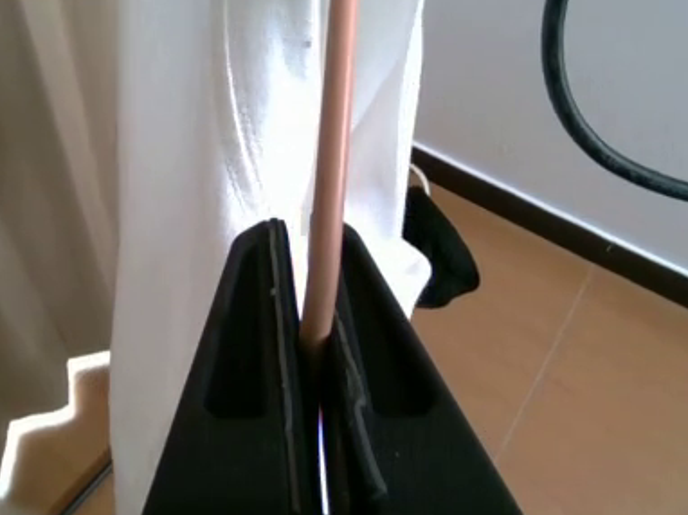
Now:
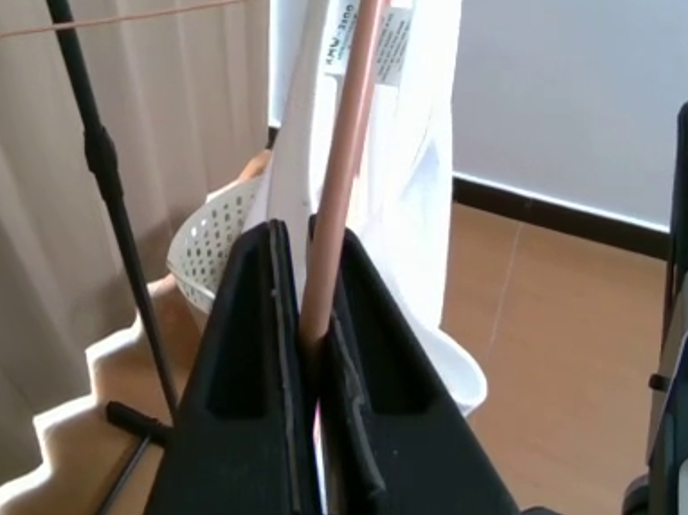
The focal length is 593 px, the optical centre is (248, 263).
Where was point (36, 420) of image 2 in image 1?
[70, 362]
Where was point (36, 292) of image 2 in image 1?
[92, 241]
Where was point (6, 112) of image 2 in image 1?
[94, 61]
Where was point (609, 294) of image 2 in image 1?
[675, 360]
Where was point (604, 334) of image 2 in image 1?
[660, 400]
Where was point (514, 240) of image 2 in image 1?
[584, 282]
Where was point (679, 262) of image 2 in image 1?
out of view
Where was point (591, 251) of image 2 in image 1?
[666, 311]
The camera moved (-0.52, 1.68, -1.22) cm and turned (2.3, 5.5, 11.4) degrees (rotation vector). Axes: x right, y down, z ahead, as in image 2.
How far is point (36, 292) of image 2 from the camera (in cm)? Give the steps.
Match in image 1: (92, 241)
Lens distortion: small
Corrected for the turn = (92, 241) rotated by (-2.3, -5.5, -11.4) degrees = (31, 302)
Parallax in y = 302 - 292 = 10 px
Pixels from centre = 302 - 263 = 39 px
Depth = (focal length * move down - pixels from centre * move ahead) / parallax = (593 * 1.68 - 39 * (-1.22)) / 10 = (996.24 - (-47.58)) / 10 = 1043.82 / 10 = 104.4 cm
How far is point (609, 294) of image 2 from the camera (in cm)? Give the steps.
Match in image 1: (675, 360)
Lens distortion: too large to triangulate
Depth by eye ≈ 146.1 cm
